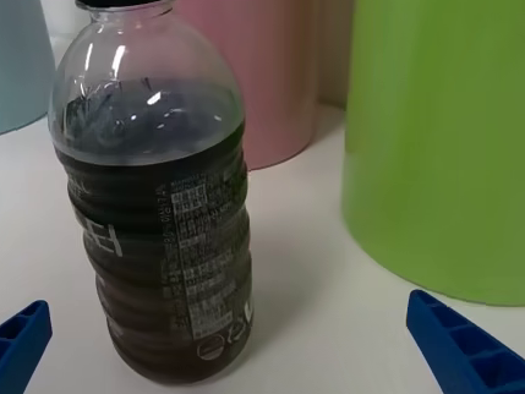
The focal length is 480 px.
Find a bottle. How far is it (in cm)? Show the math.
Pixel: (157, 170)
Endpoints: (57, 155), (243, 146)
Apparent size = sqrt((243 - 57)**2 + (155 - 146)**2) = 186 px
Actual size ~ 6.2 cm
Depth = focal length * actual size / apparent size = 480 * 6.2 / 186 = 16.0 cm
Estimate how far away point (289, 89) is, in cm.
33.7
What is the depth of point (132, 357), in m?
0.21
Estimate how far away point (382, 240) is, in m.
0.26
